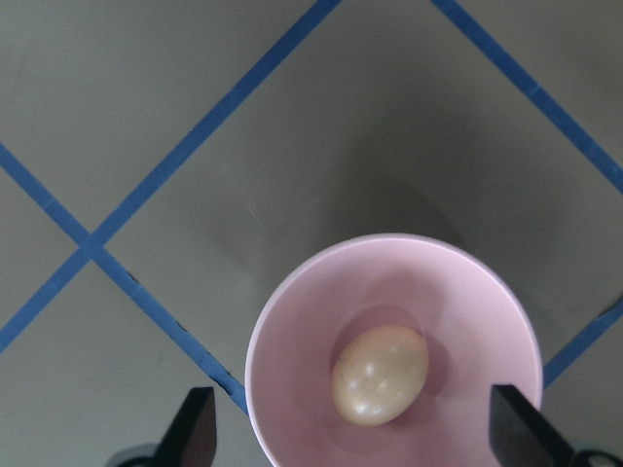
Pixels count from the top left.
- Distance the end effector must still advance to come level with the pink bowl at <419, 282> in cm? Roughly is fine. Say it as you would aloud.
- eight centimetres
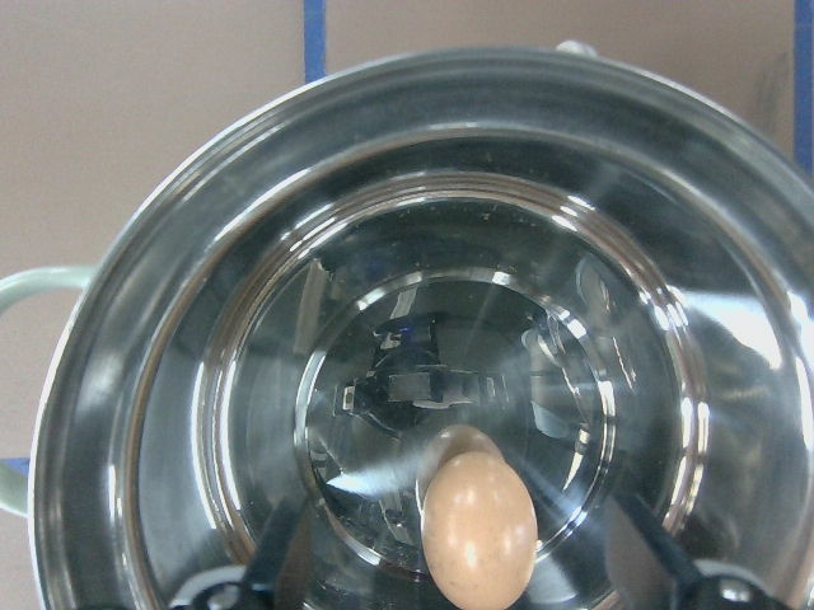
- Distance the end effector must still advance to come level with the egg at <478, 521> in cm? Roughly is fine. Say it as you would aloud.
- five centimetres
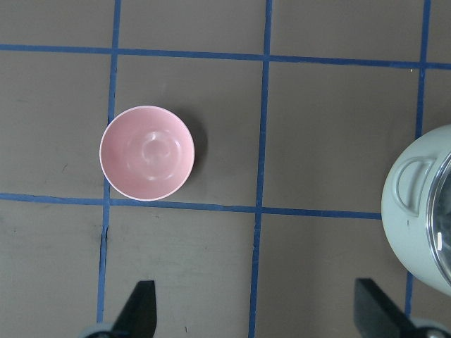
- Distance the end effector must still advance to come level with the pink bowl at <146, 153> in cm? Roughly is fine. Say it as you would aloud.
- thirty-six centimetres
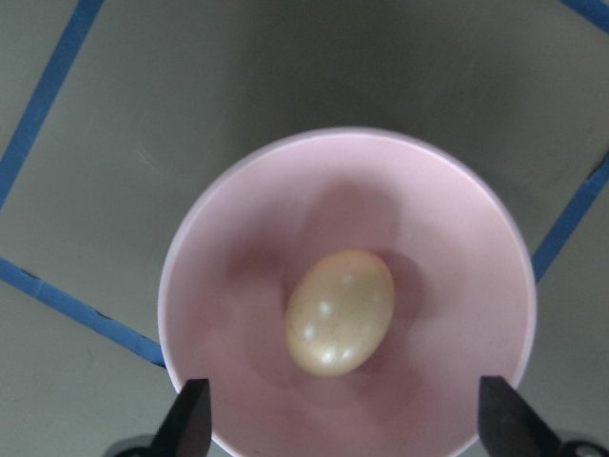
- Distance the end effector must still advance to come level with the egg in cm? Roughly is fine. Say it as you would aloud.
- two centimetres
